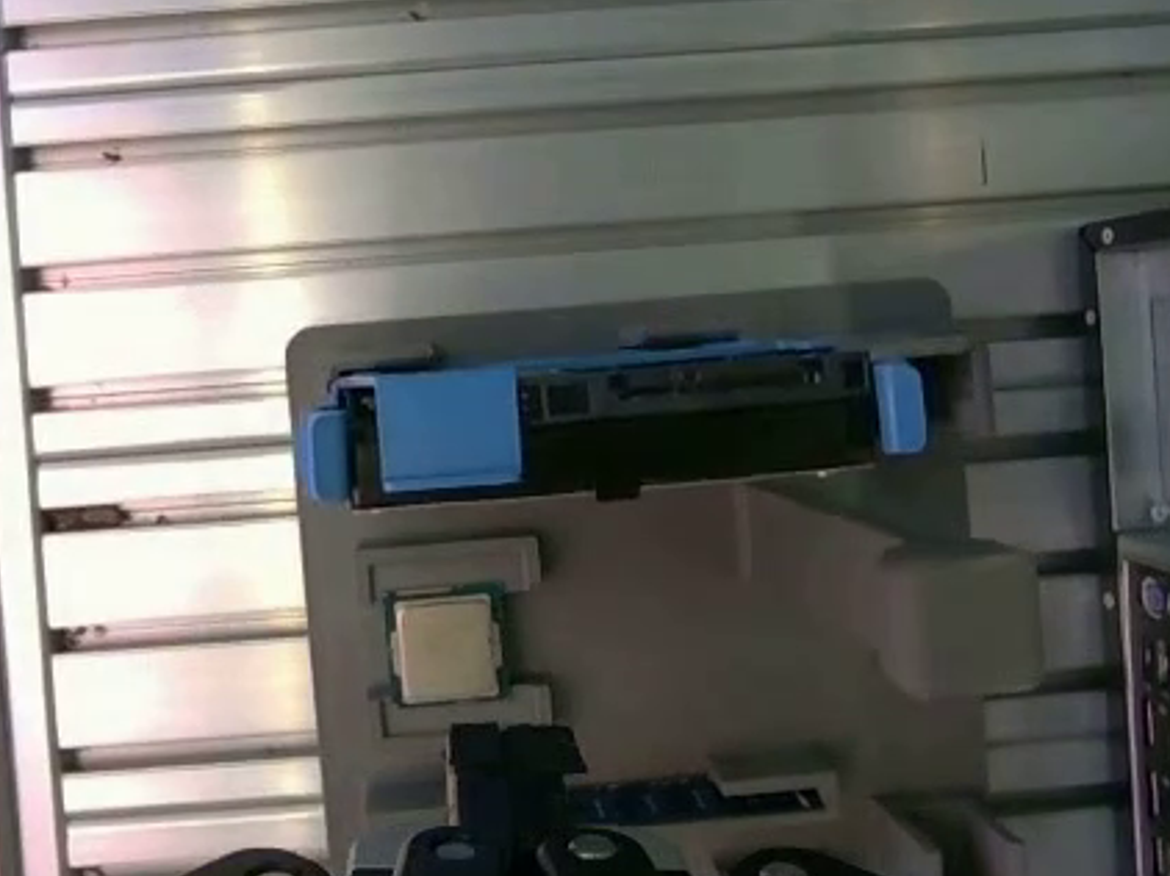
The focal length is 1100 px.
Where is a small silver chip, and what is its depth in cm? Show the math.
Location: (444, 636)
Opposite edges: (392, 648), (500, 648)
Size in the image = 500 - 392 = 108 px
Actual size ≈ 3.4 cm
Depth = focal length * actual size / size in the image = 1100 * 3.4 / 108 = 34.6 cm
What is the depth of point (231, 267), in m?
0.366
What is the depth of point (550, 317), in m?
0.361
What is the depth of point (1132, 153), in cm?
36.5
